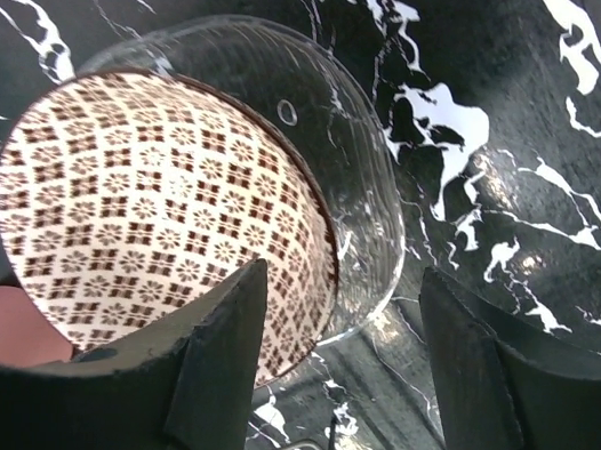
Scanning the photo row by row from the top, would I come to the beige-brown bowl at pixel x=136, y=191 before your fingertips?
Yes
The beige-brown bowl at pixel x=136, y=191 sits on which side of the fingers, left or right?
Left
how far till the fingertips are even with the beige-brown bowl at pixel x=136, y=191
About 3.8 cm
